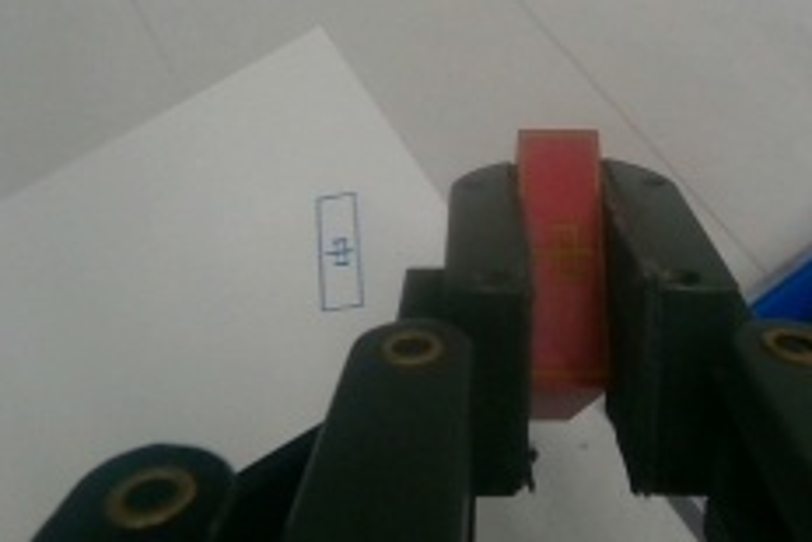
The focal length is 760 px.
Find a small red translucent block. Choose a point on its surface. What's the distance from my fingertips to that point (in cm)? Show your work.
Where the fingertips would meet: pixel (548, 228), depth ≈ 11.2 cm
Small red translucent block: pixel (558, 162), depth ≈ 10.7 cm
Ahead = object depth − fingertip depth = 10.7 − 11.2 = -0.5 cm
Right of the fingertips ≈ 0.1 cm
Down from the fingertips ≈ -1.0 cm
Distance = √(ahead² + right² + down²) = √((-0.5)² + 0.1² + (-1.0)²) = 1.1 cm
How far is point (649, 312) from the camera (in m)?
0.076
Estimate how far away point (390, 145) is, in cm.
19.4
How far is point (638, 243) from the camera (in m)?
0.083
